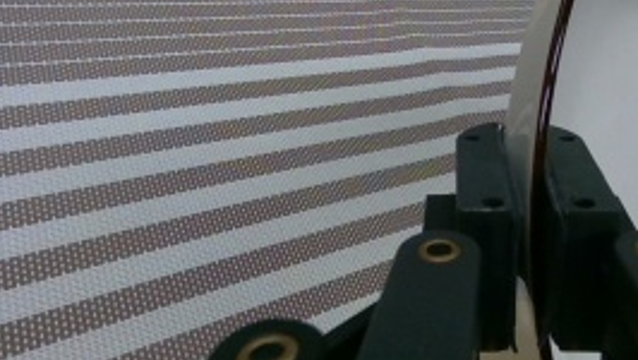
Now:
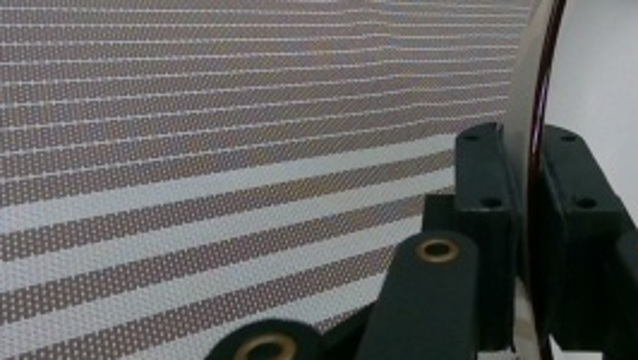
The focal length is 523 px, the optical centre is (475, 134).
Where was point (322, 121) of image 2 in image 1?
[317, 35]
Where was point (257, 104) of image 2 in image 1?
[257, 18]
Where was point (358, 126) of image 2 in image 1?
[350, 40]
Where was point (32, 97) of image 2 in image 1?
[54, 3]
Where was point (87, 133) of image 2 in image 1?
[105, 34]
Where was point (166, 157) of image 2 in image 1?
[176, 57]
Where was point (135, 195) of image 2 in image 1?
[150, 86]
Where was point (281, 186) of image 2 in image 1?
[280, 85]
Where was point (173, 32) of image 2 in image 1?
out of view
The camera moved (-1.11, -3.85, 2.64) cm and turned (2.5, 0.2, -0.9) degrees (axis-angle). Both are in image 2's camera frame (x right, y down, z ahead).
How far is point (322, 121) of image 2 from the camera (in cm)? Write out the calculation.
Match in image 1: (317, 35)
Lens distortion: small
Corrected for the turn = (317, 35) rotated by (-2.5, -0.2, 0.9) degrees = (318, 56)
Shift in y = 56 − 121 = -65 px
Pixels from centre = 56 − 134 = -78 px
Depth = (focal length × move down − pixels from centre × move ahead) ÷ shift = (523 × (-3.85) − (-78) × 2.64) ÷ (-65) = (-2013.55 − (-205.92)) ÷ (-65) = -1807.63 ÷ (-65) = 27.8 cm
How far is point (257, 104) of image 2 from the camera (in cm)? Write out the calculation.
Match in image 1: (257, 18)
Lens distortion: small
Corrected for the turn = (257, 18) rotated by (-2.5, -0.2, 0.9) degrees = (258, 38)
Shift in y = 38 − 104 = -66 px
Pixels from centre = 38 − 134 = -96 px
Depth = (focal length × move down − pixels from centre × move ahead) ÷ shift = (523 × (-3.85) − (-96) × 2.64) ÷ (-66) = (-2013.55 − (-253.44)) ÷ (-66) = -1760.11 ÷ (-66) = 26.7 cm
